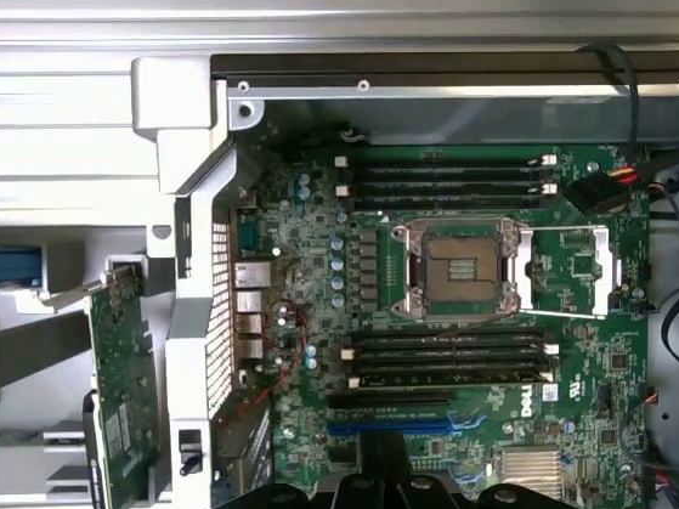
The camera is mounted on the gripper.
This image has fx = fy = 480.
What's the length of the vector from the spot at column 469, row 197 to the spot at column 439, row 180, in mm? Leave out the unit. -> 26
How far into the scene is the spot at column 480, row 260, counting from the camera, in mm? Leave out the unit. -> 349
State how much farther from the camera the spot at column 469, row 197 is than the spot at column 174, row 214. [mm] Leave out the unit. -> 133
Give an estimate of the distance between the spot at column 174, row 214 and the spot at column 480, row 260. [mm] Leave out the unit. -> 223
